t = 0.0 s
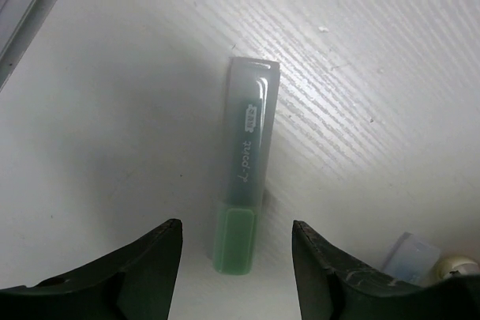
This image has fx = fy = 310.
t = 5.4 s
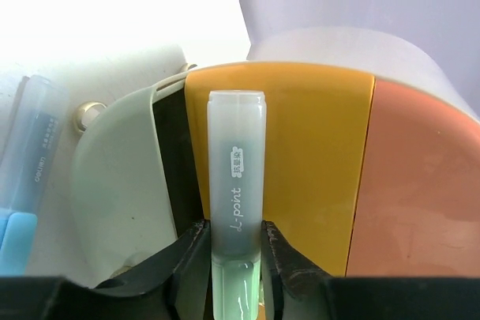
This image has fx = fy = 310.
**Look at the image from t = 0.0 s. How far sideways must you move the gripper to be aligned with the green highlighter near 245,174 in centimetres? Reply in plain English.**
The horizontal offset in the image from the tool tip to the green highlighter near 245,174 is 0.4 cm to the right.

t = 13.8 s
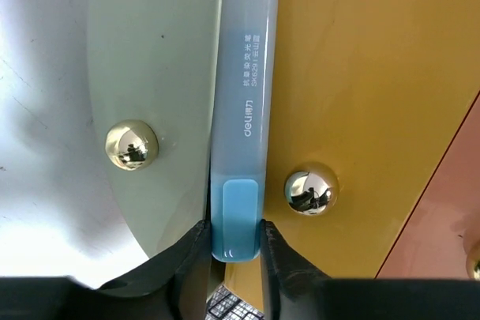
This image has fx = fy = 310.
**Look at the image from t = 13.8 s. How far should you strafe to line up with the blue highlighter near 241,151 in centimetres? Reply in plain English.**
Measured sideways from the fingers, the position of the blue highlighter near 241,151 is 0.3 cm to the right.

